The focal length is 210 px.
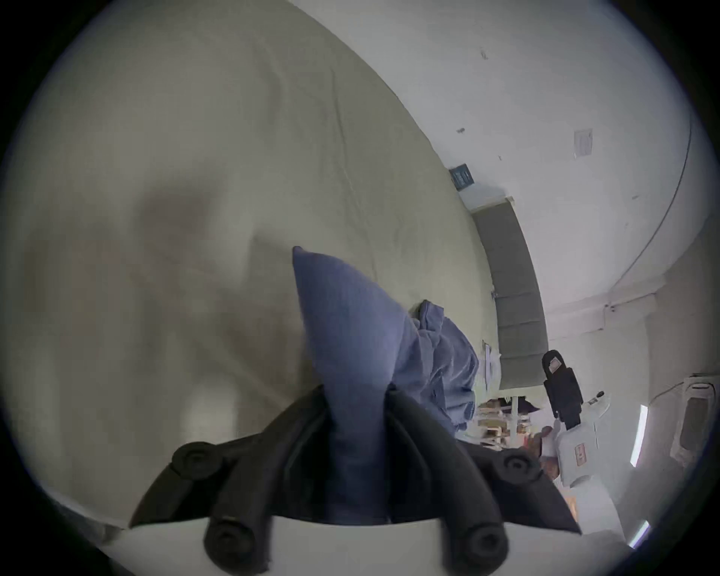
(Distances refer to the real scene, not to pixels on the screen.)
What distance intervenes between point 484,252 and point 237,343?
4.321ft

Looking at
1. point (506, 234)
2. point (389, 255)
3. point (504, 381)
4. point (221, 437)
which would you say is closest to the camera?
point (221, 437)

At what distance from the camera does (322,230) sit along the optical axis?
0.552 feet

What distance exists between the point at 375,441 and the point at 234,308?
0.098 meters

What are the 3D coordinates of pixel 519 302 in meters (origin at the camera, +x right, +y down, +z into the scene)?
(0.845, 0.072, 0.930)

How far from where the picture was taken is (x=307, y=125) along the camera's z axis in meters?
0.171

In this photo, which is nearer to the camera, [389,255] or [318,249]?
[318,249]

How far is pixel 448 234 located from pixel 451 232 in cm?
5.3

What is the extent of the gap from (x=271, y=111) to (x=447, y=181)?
93.8cm

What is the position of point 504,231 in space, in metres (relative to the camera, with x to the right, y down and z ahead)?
(0.890, -0.353, 1.092)

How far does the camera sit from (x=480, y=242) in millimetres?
1158

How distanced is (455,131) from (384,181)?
979 mm

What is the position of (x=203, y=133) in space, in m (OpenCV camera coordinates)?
(-0.106, -0.105, 0.091)

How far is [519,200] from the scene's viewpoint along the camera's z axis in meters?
1.176

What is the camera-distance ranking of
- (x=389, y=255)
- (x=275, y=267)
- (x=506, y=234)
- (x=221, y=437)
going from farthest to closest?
1. (x=506, y=234)
2. (x=389, y=255)
3. (x=275, y=267)
4. (x=221, y=437)

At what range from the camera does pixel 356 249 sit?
7.83 inches

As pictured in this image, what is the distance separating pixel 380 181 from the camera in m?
0.269

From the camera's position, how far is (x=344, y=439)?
0.234ft

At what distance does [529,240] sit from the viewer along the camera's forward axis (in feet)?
5.155

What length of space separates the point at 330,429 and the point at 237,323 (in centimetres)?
7.5

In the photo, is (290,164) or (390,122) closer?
(290,164)

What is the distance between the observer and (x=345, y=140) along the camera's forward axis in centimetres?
22.1
